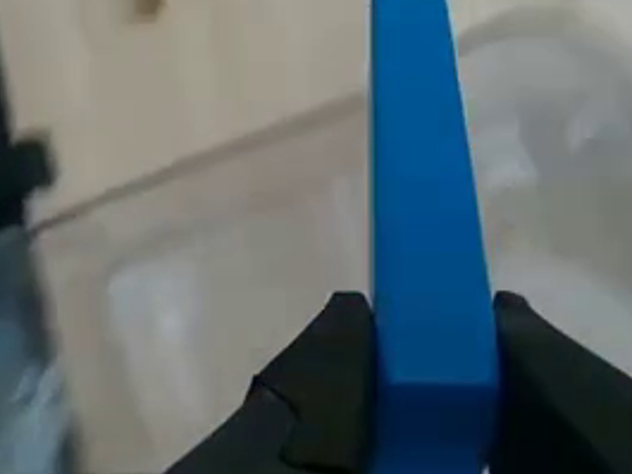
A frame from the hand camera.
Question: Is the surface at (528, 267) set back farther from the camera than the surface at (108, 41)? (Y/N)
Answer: N

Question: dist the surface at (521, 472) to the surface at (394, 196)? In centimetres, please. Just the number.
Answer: 4.3

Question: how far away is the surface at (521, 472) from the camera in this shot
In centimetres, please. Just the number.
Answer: 8.3

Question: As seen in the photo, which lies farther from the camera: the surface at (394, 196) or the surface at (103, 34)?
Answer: surface at (103, 34)

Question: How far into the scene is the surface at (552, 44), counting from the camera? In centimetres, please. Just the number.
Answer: 27.0

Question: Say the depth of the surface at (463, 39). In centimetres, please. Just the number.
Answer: 28.2

